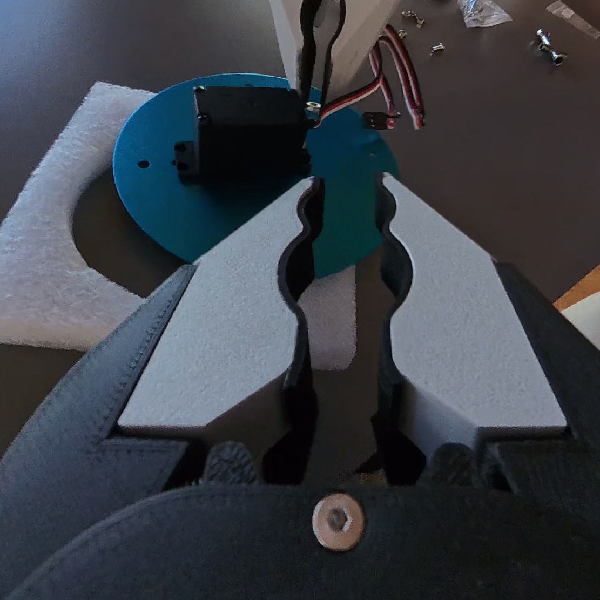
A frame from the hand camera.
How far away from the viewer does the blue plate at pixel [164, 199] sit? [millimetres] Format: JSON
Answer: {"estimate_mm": 165}
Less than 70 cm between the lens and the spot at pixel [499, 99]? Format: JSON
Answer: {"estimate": true}
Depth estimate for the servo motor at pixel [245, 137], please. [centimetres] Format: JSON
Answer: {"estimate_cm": 15.4}
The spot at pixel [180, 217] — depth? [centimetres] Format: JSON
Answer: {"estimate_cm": 16.3}
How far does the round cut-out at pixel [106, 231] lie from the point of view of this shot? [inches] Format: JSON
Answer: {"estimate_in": 6.6}
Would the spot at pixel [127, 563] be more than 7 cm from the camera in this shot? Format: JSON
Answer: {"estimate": false}
